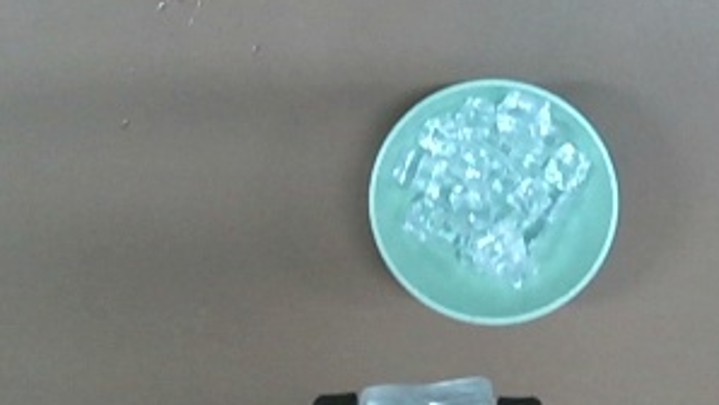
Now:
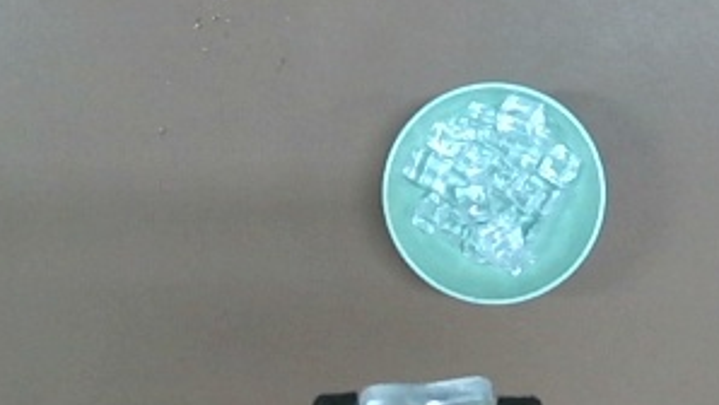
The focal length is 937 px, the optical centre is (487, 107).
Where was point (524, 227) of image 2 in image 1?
[527, 236]
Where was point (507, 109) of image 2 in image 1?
[509, 107]
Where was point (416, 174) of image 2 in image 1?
[407, 177]
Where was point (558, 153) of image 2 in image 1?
[565, 154]
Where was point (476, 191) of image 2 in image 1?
[473, 196]
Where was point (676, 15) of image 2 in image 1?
out of view
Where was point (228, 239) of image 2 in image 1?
[200, 243]
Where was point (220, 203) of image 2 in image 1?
[191, 204]
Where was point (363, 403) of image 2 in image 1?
on the gripper
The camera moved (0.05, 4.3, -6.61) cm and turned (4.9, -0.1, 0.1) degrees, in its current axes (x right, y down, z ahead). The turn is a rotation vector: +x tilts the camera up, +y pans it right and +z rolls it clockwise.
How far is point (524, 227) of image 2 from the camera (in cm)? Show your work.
Match in image 1: (527, 236)
Lens distortion: small
Corrected for the turn = (527, 236) rotated by (-4.9, 0.1, -0.1) degrees = (530, 319)
Disparity in y = 319 - 227 = 92 px
Pixels from centre = 319 - 107 = 212 px
Depth = (focal length · move down - pixels from centre · move ahead) / disparity = (937 · 4.3 - 212 · (-6.61)) / 92 = (4029.1 - (-1401.32)) / 92 = 5430.42 / 92 = 59.0 cm
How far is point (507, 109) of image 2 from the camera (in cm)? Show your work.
Match in image 1: (509, 107)
Lens distortion: small
Corrected for the turn = (509, 107) rotated by (-4.9, 0.1, -0.1) degrees = (511, 187)
Disparity in y = 187 - 109 = 78 px
Pixels from centre = 187 - 107 = 80 px
Depth = (focal length · move down - pixels from centre · move ahead) / disparity = (937 · 4.3 - 80 · (-6.61)) / 78 = (4029.1 - (-528.8)) / 78 = 4557.9 / 78 = 58.4 cm
